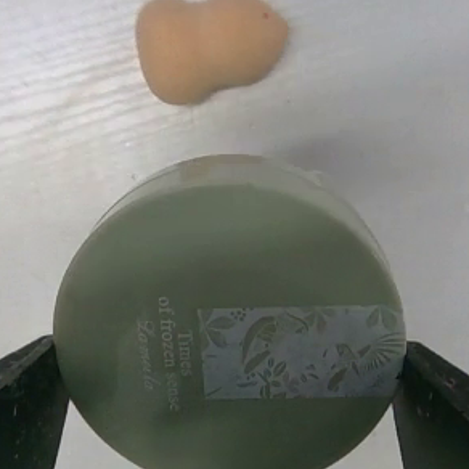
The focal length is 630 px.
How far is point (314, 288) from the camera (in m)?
0.121
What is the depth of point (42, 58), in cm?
24.9
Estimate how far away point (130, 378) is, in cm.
12.8
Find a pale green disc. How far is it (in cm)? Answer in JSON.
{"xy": [232, 326], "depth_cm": 12.4}
